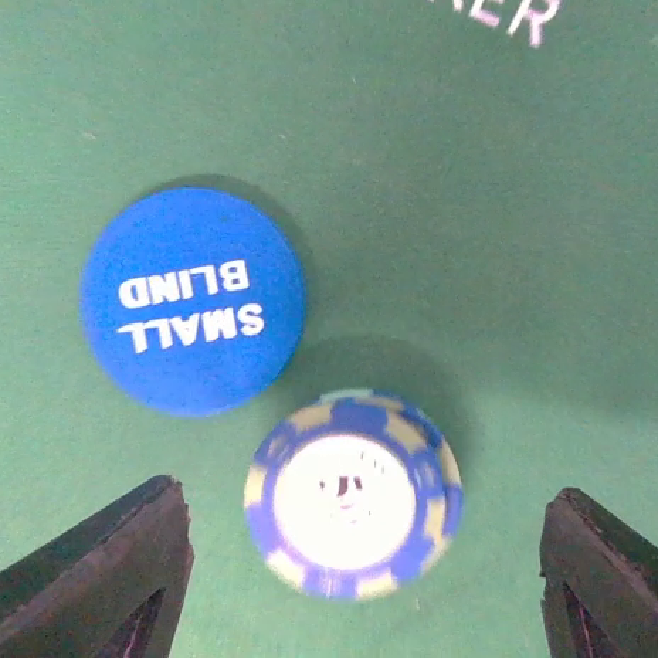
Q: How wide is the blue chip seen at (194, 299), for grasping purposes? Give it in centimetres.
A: 4.8 cm.
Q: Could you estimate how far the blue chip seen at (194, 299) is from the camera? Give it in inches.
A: 4.6 in.
